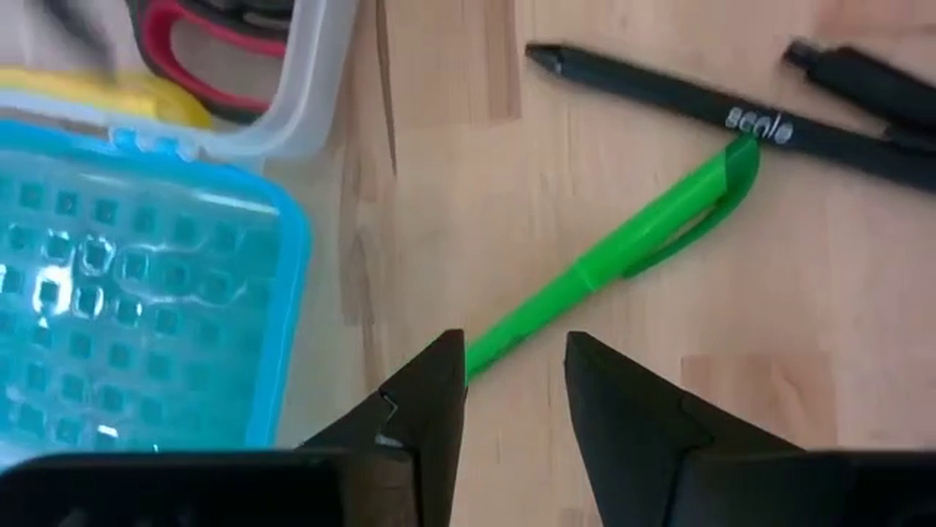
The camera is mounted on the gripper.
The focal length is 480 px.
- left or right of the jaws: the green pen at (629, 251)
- Right
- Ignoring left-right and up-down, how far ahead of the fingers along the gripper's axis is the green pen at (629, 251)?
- 1.6 in
